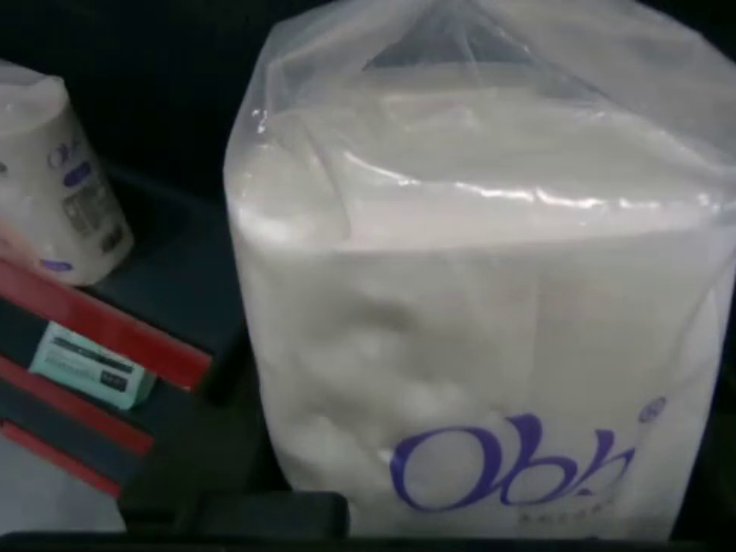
Is point column 146, row 281 nearer to the camera than point column 23, row 459, or the other way round?
Point column 146, row 281 is the nearer one.
how much further back is point column 54, row 480 compared to point column 147, row 262
by 79.0 cm
Which is closer to the camera if you compare point column 28, row 483 and point column 178, row 204?
Point column 178, row 204.
Does the gap between the lens and point column 48, row 304 exceed 90 cm? (yes/no)
No.
How far would I have to move to get from point column 147, row 262 to point column 48, row 304 in a straight line?
Approximately 8.7 cm.
